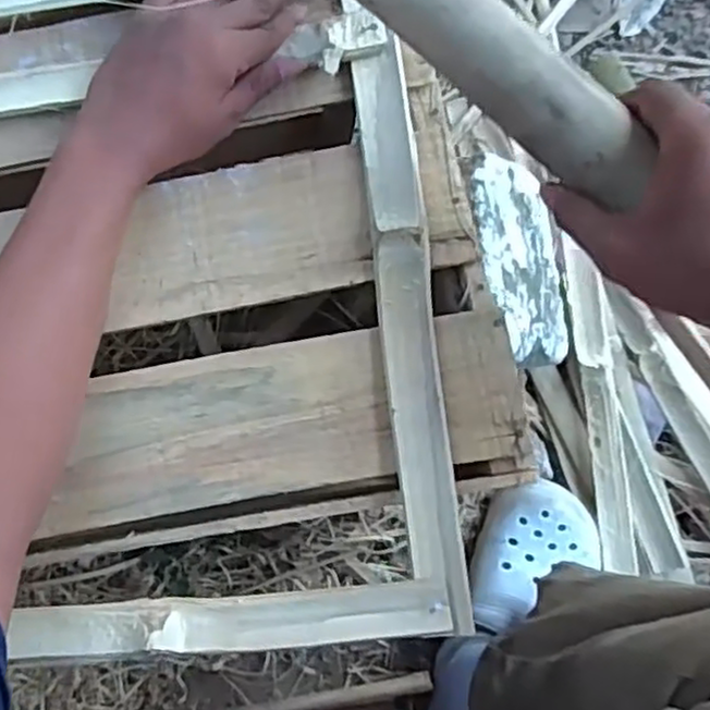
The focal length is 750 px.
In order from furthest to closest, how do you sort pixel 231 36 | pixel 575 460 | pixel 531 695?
pixel 575 460
pixel 531 695
pixel 231 36

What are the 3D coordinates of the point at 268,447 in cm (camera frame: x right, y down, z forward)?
(-5.6, 5.7, 46.0)

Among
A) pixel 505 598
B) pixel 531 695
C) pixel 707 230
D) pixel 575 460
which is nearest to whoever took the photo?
pixel 707 230

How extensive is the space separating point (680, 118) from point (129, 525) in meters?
0.361

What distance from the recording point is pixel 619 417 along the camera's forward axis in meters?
0.805

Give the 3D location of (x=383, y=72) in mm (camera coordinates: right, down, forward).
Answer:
(15, -181, 487)

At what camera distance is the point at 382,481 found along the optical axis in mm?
469

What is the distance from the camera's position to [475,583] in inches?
29.69

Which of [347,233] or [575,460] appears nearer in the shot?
[347,233]

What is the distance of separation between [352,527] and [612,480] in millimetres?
255

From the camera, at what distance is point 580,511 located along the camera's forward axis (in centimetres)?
78.6

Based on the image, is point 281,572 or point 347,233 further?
point 281,572

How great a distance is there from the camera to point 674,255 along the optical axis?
0.381 metres

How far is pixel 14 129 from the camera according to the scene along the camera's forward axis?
456 millimetres

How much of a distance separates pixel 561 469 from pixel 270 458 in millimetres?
446

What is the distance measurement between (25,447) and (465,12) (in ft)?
1.046

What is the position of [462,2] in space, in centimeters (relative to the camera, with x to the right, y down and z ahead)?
(5.1, -17.9, 39.2)

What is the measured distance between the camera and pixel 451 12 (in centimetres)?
39.3

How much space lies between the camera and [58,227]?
1.306 ft

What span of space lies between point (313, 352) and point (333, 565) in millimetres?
367

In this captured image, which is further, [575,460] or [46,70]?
[575,460]

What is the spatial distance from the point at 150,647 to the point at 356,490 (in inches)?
5.99

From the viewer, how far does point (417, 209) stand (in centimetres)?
47.4
